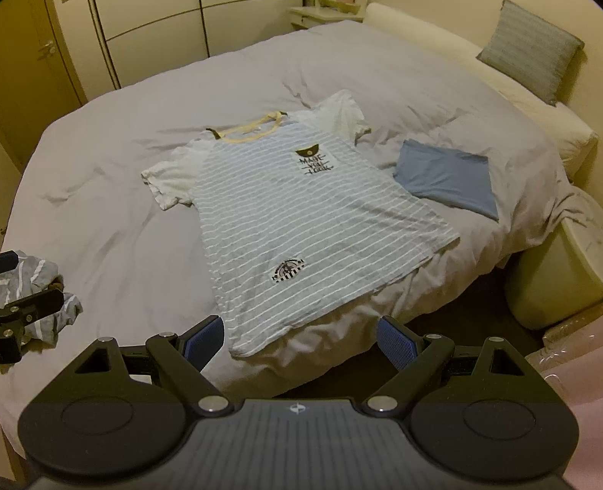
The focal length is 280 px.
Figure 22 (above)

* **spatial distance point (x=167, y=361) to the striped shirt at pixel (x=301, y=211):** 550 mm
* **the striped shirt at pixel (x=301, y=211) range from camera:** 610 mm
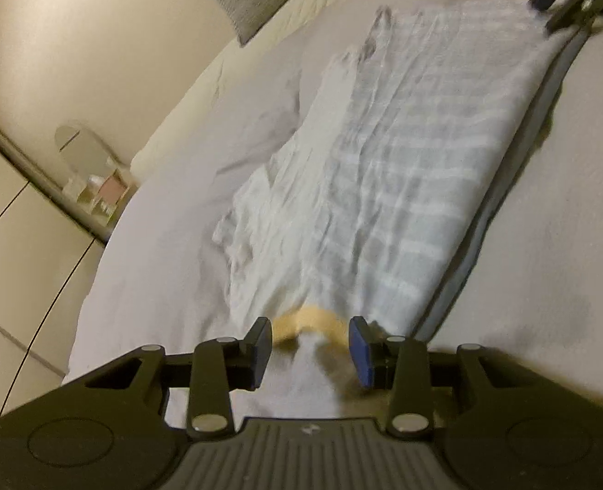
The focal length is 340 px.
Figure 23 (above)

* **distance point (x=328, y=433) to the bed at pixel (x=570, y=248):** 108 mm
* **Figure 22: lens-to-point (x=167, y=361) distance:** 72 mm
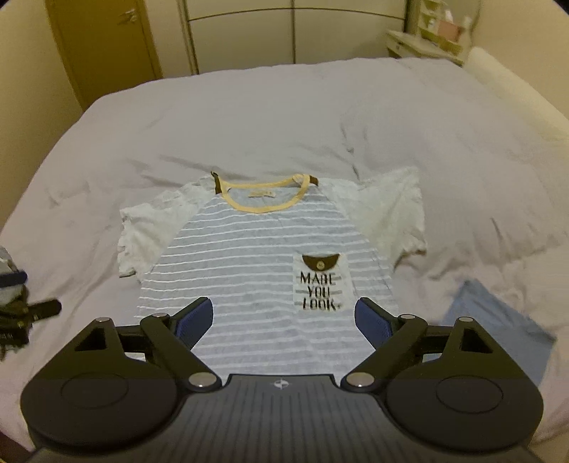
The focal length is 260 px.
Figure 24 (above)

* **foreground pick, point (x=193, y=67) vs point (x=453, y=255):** Point (x=453, y=255)
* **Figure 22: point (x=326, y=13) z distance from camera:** 1595 mm
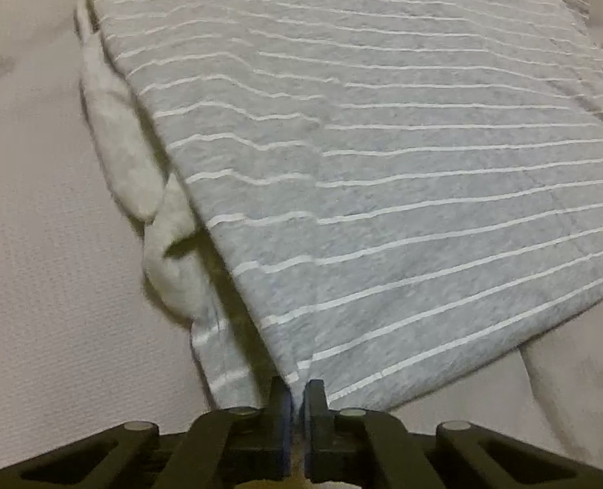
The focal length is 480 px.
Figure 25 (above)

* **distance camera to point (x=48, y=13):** 220 mm
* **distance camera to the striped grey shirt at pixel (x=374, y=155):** 237 mm
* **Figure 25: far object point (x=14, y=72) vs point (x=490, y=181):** Point (x=490, y=181)
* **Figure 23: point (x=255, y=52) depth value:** 821 mm
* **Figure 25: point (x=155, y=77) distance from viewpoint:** 212 mm
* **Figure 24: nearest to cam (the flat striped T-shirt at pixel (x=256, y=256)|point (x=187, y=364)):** Point (x=187, y=364)
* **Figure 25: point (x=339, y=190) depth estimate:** 218 mm
